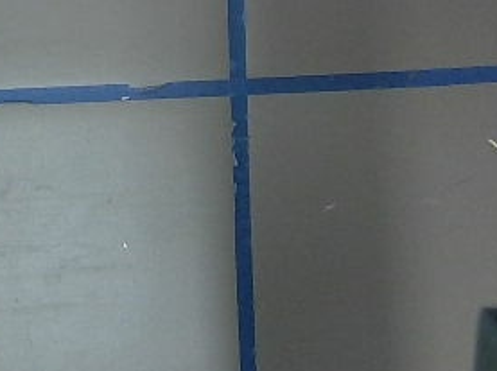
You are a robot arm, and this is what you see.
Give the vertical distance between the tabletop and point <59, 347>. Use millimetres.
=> 0 mm
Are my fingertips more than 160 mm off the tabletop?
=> yes
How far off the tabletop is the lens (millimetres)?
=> 491 mm
